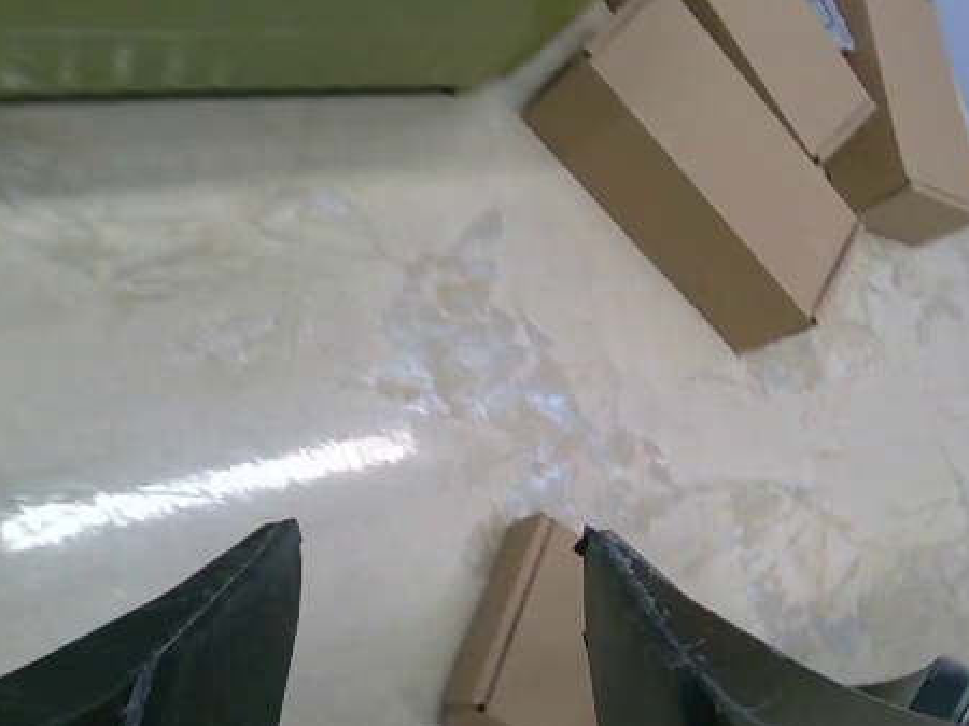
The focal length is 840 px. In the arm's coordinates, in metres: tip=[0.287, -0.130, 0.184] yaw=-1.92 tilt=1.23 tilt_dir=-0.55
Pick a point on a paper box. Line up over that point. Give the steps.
Paper box: at (517, 696)
Where the gripper would land: (215, 615)
Offset right in the picture ~ 0.107 m
Offset up in the picture ~ -0.027 m
Picture right, in the arm's axes = (cos(yaw), sin(yaw)) = (cos(-1.92), sin(-1.92)) = (-0.342, -0.940)
Picture up, in the arm's axes = (-sin(yaw), cos(yaw)) = (0.940, -0.342)
Move = offset right * picture right + offset up * picture up = 0.107 * (-0.342, -0.940) + (-0.027) * (0.940, -0.342) = (-0.062, -0.091) m
Target = tip + move = (0.287, -0.130) + (-0.062, -0.091) = (0.225, -0.221) m
Distance to move = sqrt((-0.062)**2 + (-0.091)**2) = 0.110 m
Lined up to begin with (within 0.02 m)? 0.110 >= 0.02, so no
